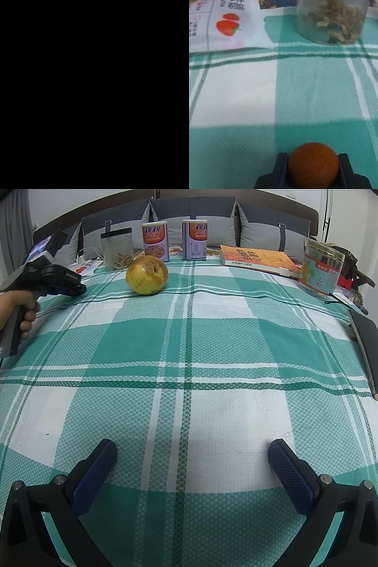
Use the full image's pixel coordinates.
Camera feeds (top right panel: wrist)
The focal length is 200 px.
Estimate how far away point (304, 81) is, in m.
0.18
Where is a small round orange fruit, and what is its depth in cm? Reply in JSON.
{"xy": [313, 168], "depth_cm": 9.9}
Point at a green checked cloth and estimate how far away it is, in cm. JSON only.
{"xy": [237, 139], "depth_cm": 14.2}
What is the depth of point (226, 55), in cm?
20.2
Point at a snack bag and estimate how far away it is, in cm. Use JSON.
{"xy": [192, 30], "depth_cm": 17.9}
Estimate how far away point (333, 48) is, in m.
0.21
